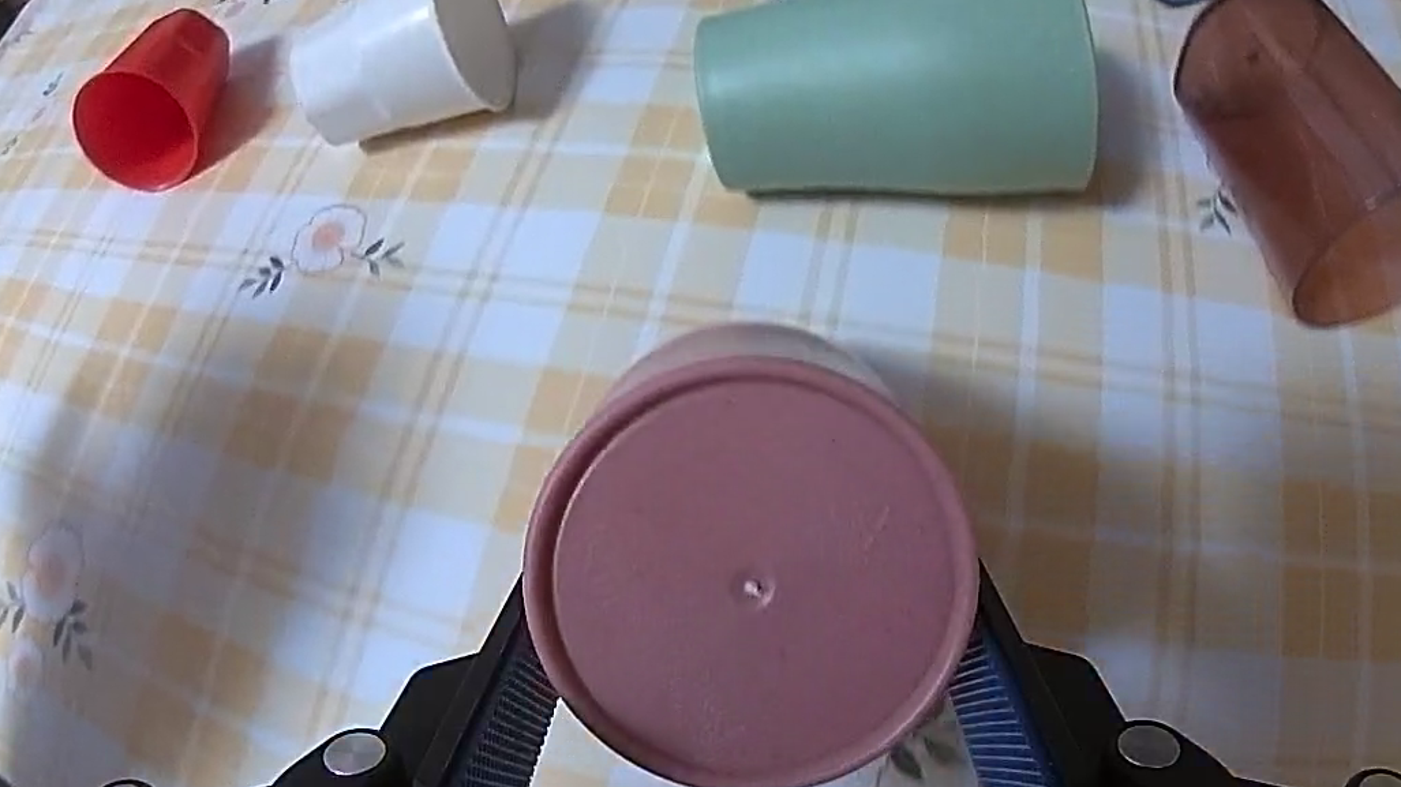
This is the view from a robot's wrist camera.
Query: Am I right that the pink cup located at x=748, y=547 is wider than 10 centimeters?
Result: no
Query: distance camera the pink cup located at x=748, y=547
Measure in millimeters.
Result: I'd estimate 91 millimeters.
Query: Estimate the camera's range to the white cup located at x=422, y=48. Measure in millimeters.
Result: 241 millimeters, roughly.
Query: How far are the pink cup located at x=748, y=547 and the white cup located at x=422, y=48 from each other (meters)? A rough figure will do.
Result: 0.22 meters or so.
